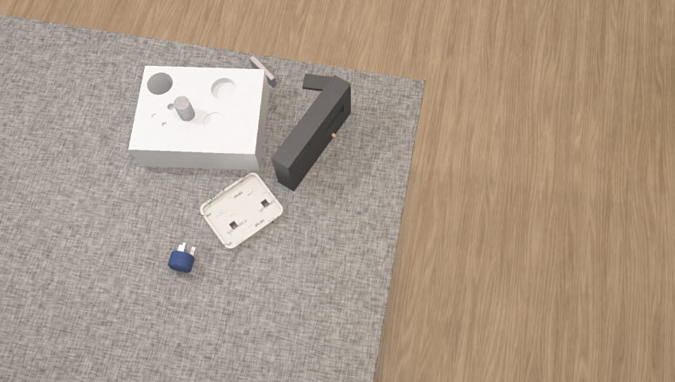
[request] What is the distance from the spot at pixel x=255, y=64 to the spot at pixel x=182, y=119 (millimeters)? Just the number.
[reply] 186
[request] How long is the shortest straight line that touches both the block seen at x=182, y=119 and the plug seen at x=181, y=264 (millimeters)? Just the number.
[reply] 147
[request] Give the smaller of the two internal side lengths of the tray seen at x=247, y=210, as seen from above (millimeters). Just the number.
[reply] 91
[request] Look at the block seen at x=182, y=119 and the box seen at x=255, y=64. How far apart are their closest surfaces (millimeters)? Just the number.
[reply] 7
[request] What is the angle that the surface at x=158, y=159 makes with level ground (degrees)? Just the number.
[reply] 90
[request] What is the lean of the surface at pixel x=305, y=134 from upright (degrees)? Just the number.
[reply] 90
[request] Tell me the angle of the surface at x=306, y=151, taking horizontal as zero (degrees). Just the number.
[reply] 89
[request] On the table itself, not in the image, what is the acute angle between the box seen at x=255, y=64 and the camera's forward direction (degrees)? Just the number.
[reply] 37
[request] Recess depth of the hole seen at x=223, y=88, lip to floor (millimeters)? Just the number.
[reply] 15
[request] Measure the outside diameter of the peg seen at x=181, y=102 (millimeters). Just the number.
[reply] 27
